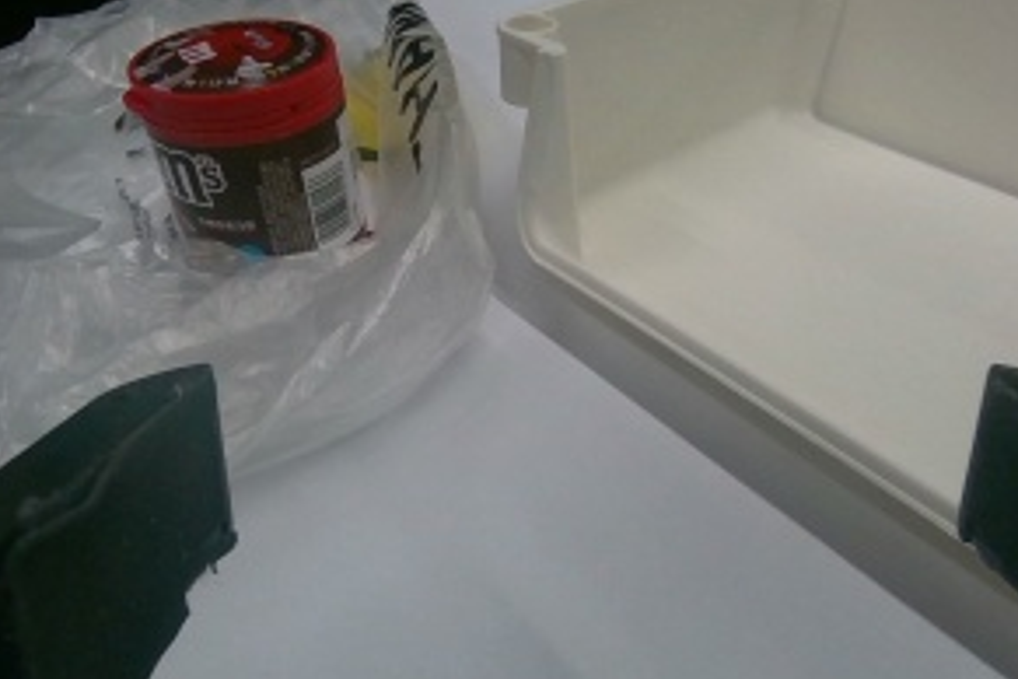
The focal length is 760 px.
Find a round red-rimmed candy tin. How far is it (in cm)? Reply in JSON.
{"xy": [236, 96], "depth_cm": 21.9}
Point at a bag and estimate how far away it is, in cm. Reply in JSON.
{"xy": [5, 285], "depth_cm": 20.7}
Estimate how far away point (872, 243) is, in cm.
28.8
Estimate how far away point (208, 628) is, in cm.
17.6
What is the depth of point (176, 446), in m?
0.08
